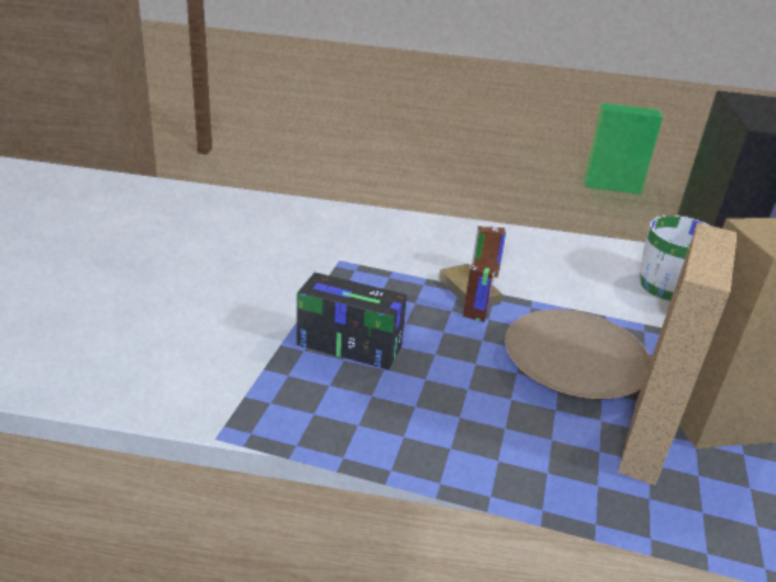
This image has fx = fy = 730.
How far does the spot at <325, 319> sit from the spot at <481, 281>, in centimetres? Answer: 18.2
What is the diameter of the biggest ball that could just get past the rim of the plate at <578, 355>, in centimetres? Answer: 14.9
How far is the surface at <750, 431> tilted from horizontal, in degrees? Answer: 90
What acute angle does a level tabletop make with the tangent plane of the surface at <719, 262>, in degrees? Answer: 0
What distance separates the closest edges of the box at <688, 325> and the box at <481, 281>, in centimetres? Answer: 18.6
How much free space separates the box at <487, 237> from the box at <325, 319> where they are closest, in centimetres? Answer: 17.9
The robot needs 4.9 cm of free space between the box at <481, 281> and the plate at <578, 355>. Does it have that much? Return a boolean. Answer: false
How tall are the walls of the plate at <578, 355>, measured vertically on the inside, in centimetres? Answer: 1.4
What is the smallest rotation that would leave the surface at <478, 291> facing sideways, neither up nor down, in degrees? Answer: 0
